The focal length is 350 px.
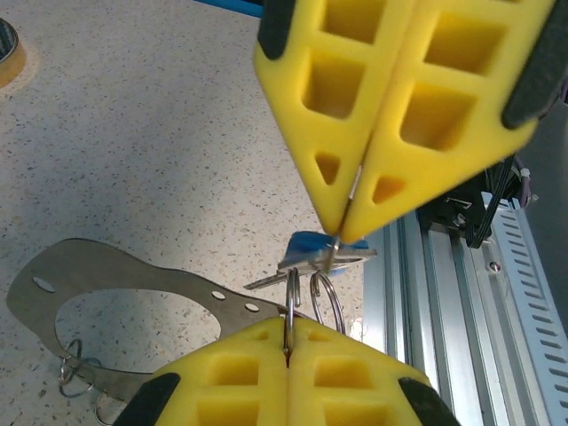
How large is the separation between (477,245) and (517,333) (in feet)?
0.263

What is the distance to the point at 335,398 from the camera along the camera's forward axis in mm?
58

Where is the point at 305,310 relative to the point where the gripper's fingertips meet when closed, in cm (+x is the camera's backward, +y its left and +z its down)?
(-15.9, -1.5, 3.7)

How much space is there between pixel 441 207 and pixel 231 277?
0.713ft

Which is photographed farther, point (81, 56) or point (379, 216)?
point (81, 56)

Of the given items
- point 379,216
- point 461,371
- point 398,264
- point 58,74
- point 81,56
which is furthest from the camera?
point 81,56

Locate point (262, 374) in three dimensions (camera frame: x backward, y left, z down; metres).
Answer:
(-0.065, 0.004, 0.031)

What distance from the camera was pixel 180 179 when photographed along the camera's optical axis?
12.10 inches

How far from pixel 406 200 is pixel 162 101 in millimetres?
361

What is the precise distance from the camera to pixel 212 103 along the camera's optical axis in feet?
1.256

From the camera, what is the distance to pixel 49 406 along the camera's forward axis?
0.625 ft

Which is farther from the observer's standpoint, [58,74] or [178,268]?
[58,74]

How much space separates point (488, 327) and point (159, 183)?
0.298m

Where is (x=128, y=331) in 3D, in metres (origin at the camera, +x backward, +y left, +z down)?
(-0.222, 0.101, 0.077)

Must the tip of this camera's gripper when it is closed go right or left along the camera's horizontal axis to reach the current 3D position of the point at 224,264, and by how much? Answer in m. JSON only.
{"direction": "left", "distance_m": 0.046}

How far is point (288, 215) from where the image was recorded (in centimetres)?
30.6

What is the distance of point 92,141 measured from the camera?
31.5 centimetres

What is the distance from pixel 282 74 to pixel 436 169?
0.032 meters

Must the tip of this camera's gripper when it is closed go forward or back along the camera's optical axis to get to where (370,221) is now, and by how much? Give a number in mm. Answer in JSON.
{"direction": "back", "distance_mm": 27}

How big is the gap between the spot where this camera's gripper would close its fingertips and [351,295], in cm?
18.5

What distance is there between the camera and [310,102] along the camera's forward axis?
68mm

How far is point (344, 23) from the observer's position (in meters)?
0.062

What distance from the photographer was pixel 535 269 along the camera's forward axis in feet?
1.051

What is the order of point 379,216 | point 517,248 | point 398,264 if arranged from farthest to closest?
point 517,248 > point 398,264 > point 379,216

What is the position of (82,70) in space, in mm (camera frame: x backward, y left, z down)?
(-375, 221, -156)

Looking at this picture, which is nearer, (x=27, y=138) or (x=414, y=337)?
(x=414, y=337)

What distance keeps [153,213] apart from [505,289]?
0.308m
